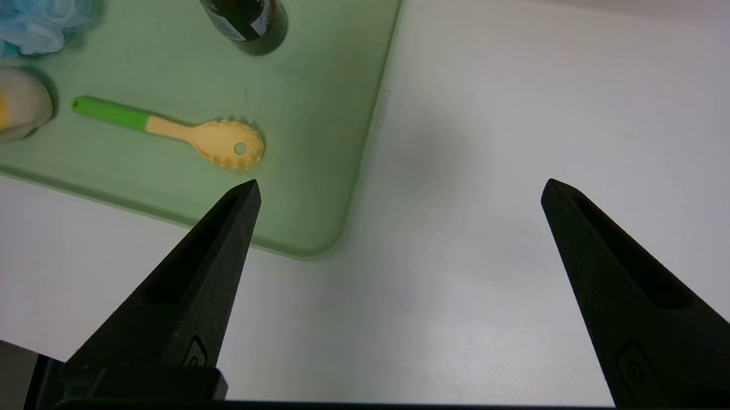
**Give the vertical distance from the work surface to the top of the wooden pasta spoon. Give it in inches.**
0.6 in

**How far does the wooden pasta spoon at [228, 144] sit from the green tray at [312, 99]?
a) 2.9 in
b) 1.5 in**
a

